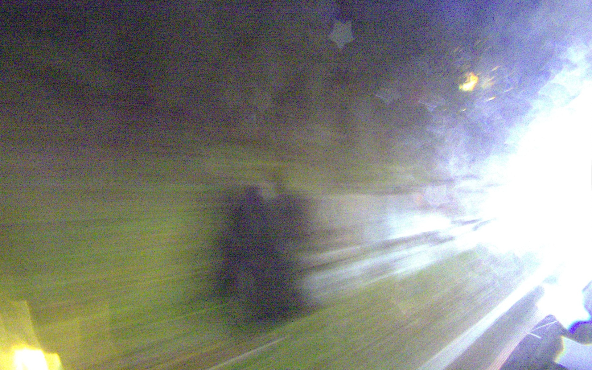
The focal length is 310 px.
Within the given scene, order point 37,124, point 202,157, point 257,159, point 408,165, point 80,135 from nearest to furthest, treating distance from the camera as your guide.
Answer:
point 37,124, point 80,135, point 202,157, point 257,159, point 408,165

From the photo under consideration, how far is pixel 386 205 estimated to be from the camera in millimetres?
3701

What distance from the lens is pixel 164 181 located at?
4.41 m

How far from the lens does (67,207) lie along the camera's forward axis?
11.0 feet

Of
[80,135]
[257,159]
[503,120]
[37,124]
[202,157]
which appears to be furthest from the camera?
[503,120]

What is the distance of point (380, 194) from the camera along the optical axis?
3.66 meters

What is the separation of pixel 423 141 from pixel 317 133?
19.8 feet

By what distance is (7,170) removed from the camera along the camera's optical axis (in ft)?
10.6

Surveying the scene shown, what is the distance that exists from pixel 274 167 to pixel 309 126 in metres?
2.06

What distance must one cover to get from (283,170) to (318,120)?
7.61 ft

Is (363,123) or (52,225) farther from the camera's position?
(363,123)

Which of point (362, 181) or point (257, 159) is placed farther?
point (362, 181)

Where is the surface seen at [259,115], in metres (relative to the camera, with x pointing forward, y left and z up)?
(6.51, 0.69, 1.35)

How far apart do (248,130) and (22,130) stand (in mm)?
3476

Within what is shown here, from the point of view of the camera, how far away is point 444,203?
4879mm

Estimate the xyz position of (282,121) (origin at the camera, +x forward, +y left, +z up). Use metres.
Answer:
(7.06, 0.21, 1.32)

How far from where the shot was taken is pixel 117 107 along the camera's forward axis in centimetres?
482

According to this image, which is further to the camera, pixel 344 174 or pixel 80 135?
pixel 344 174

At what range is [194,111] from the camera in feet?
19.1

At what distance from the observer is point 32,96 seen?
3.89m

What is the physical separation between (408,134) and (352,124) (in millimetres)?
3311

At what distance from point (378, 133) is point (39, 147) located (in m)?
8.09

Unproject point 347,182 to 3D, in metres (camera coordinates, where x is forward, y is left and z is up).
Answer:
(6.54, -1.18, -0.01)
